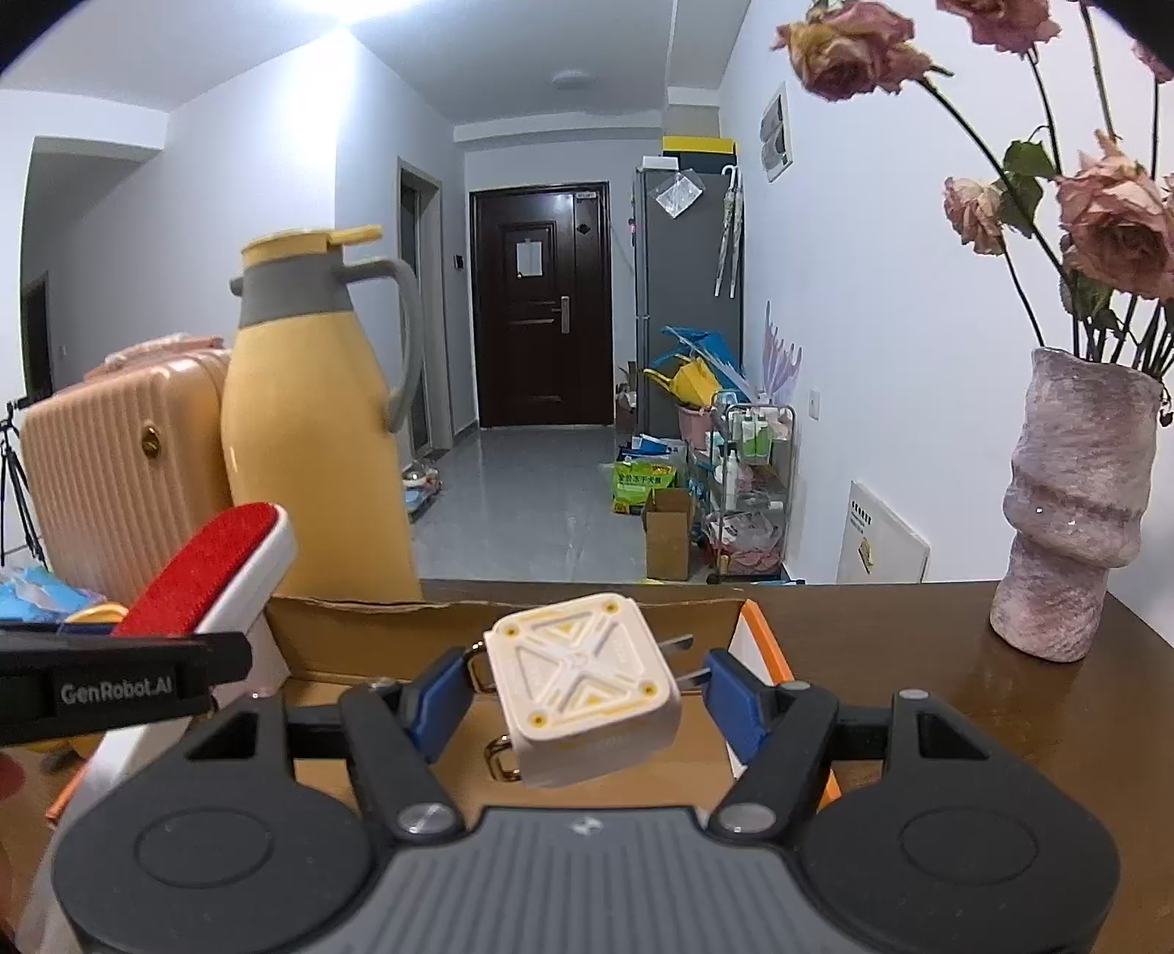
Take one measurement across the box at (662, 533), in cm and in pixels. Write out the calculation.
Physical span ≈ 17.3 cm
Opposite edges: (645, 533), (690, 535)
Span in the image = √((690 - 645)² + (535 - 533)²) = 45 px
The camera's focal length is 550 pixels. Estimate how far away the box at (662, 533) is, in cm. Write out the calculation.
Depth = focal length × physical span / span in the image = 550 × 17.3 / 45 = 211.4 cm
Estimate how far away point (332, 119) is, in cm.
192.7
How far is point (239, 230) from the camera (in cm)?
214.0
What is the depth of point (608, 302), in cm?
424.9
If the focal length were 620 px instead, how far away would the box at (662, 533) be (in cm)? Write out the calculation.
Depth = focal length × physical span / span in the image = 620 × 17.3 / 45 = 238.4 cm
